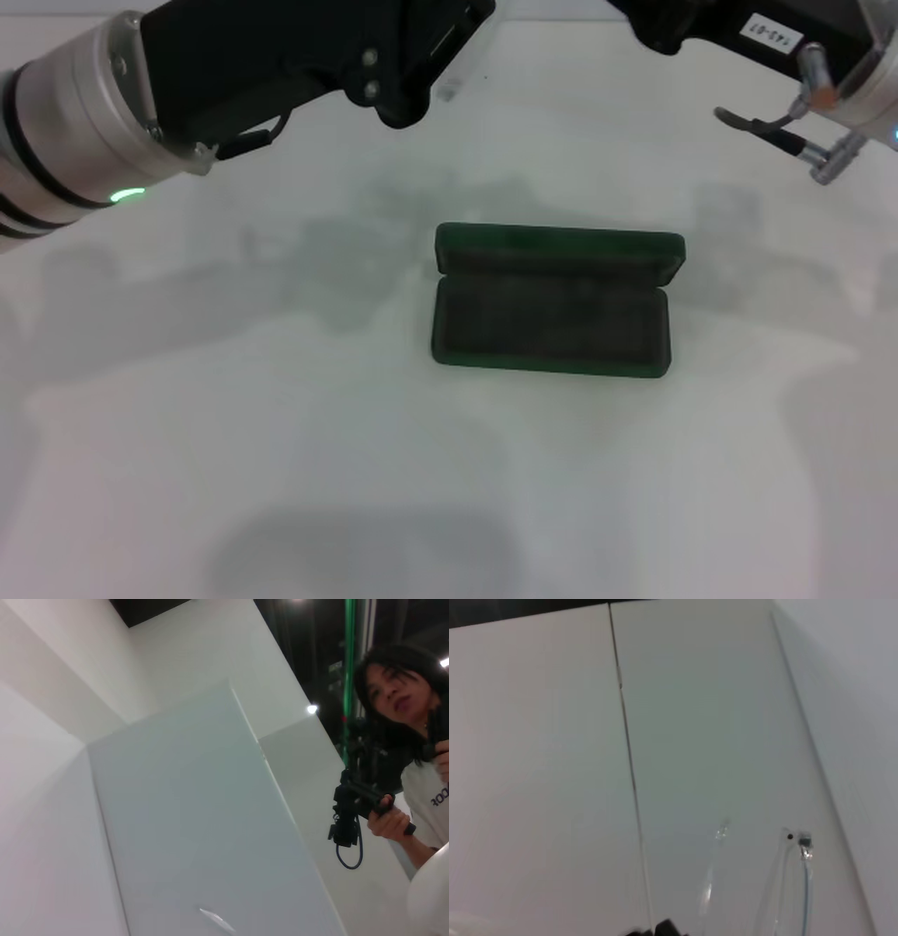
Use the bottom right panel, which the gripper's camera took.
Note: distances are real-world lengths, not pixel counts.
The Euclidean distance from the spot at (783, 789) to the spot at (812, 784) measures 5.3 centimetres.
In this photo, of the spot at (875, 880) and the spot at (651, 662), the more distant one is the spot at (651, 662).
Taking depth into account, the spot at (683, 797) and the spot at (577, 897) are 23.9 centimetres apart.
The spot at (812, 784) appears at a camera distance of 77.1 centimetres.
